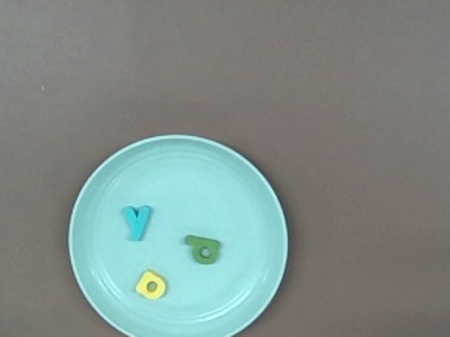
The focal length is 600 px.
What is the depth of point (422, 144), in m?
0.544
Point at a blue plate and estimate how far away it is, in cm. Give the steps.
Pixel: (204, 289)
Edges: (101, 165), (254, 318)
Size in pixels = √((254 - 101)² + (318 - 165)²) = 216 px
True size ≈ 19.7 cm
Depth = focal length × true size / size in pixels = 600 × 19.7 / 216 = 54.7 cm
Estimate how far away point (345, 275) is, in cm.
57.0
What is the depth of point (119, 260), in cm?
56.7
